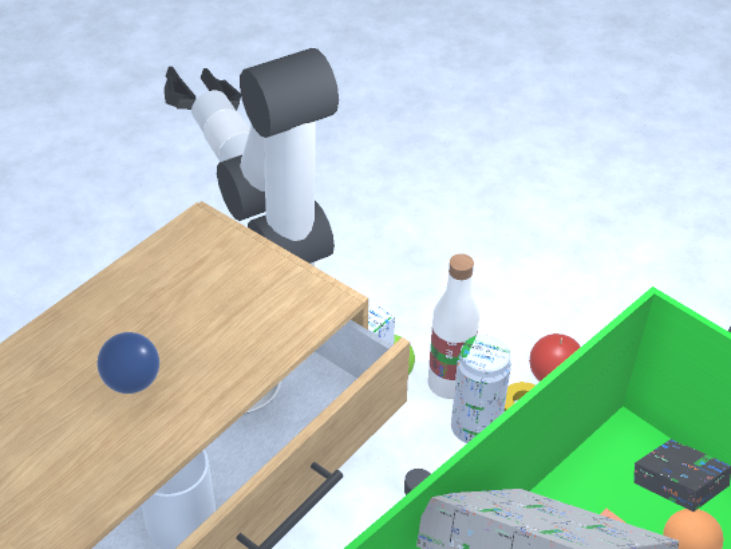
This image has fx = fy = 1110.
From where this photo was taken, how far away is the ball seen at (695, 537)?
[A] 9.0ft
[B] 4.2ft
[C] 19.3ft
B
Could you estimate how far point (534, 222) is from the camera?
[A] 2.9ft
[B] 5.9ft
B
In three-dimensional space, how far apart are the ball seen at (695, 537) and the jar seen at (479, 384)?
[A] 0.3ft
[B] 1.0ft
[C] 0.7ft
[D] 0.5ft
B
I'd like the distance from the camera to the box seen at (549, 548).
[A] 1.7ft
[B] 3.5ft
B
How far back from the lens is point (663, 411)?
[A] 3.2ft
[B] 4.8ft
B
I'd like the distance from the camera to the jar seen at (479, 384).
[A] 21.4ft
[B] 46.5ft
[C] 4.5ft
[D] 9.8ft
C
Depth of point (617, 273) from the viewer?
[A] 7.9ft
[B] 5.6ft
B
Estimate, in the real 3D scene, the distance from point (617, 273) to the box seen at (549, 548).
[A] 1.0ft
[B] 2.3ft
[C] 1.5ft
B
